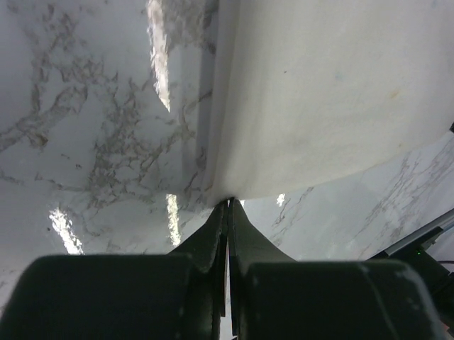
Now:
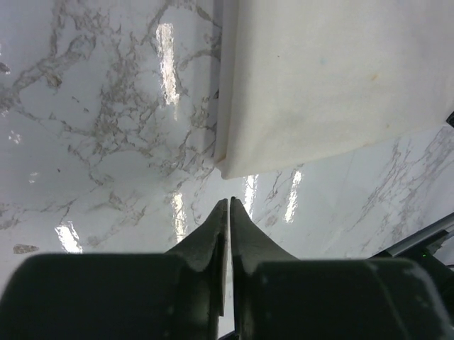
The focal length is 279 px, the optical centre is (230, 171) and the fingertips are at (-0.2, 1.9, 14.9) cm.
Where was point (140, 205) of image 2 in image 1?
[141, 249]
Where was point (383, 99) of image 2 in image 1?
[401, 118]
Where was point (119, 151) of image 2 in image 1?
[117, 202]
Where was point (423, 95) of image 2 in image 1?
[442, 110]
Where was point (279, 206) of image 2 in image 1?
[285, 229]
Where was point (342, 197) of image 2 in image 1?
[348, 212]
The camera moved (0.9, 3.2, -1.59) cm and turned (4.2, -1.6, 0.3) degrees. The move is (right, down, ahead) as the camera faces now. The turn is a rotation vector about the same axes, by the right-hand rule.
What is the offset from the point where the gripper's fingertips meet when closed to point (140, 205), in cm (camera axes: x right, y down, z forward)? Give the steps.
Same point in image 1: (141, 249)
Lens distortion: small
Corrected for the turn = (141, 249) rotated by (-4.2, 1.6, -0.3) degrees = (148, 271)
Disparity in y = 271 - 205 = 66 px
Pixels from centre = 271 - 171 = 100 px
Depth = (focal length × move down - pixels from centre × move ahead) / disparity = (279 × 3.2 - 100 × (-1.59)) / 66 = (892.8 - (-159)) / 66 = 1051.8 / 66 = 15.9 cm
Right of the camera = (x - centre x) × depth / focal length = (140 - 230) × 15.9 / 279 = -5.1 cm
Down from the camera = (y - centre y) × depth / focal length = (205 - 171) × 15.9 / 279 = 1.9 cm
From the fingertips = (right, down, depth) - fingertips = (-5.1, 1.9, 15.9) - (-0.2, 1.9, 14.9) = (-4.9, 0.0, 1.0) cm
If I closed now, would that point be between the fingertips? maybe
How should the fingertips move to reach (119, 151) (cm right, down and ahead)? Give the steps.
Same point in image 1: (117, 202)
Lens distortion: small
Corrected for the turn = (117, 202) rotated by (-4.2, 1.6, -0.3) degrees = (125, 223)
Disparity in y = 223 - 151 = 72 px
Pixels from centre = 223 - 171 = 52 px
Depth = (focal length × move down - pixels from centre × move ahead) / disparity = (279 × 3.2 - 52 × (-1.59)) / 72 = (892.8 - (-82.68)) / 72 = 975.48 / 72 = 13.5 cm
Right of the camera = (x - centre x) × depth / focal length = (119 - 230) × 13.5 / 279 = -5.4 cm
Down from the camera = (y - centre y) × depth / focal length = (151 - 171) × 13.5 / 279 = -1.0 cm
From the fingertips = (right, down, depth) - fingertips = (-5.4, -1.0, 13.5) - (-0.2, 1.9, 14.9) = (-5.2, -2.9, -1.4) cm
If I closed now, would that point be between the fingertips? no
